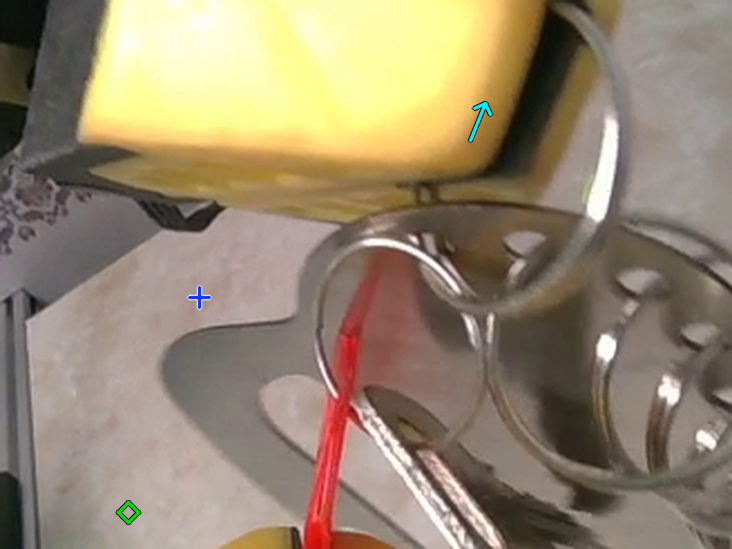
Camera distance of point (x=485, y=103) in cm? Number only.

6.6

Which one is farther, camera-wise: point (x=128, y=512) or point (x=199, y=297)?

point (x=199, y=297)

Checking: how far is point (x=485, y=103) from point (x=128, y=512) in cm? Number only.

49.3

